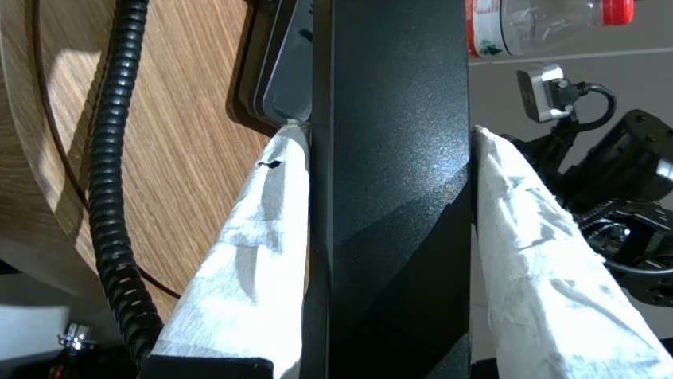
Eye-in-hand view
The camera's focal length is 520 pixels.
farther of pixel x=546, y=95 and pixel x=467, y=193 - Pixel x=546, y=95
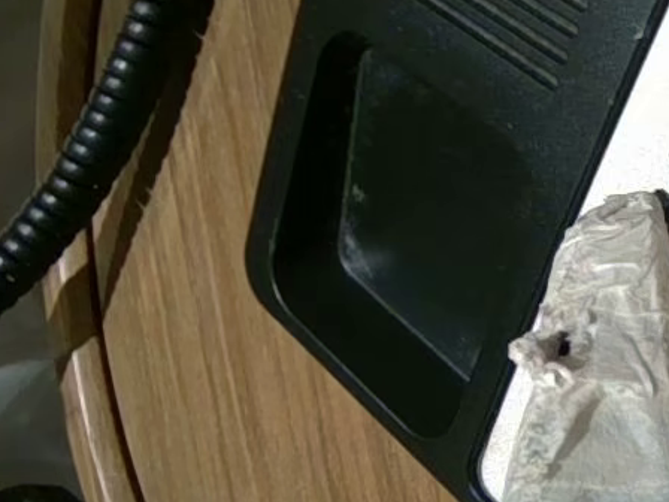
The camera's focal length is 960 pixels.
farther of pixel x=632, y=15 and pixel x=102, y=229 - Pixel x=102, y=229
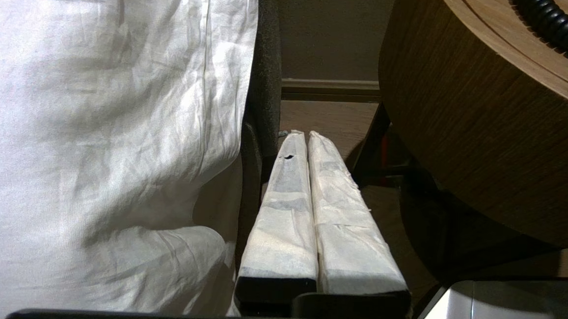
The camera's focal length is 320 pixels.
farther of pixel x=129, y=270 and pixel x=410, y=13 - Pixel x=410, y=13
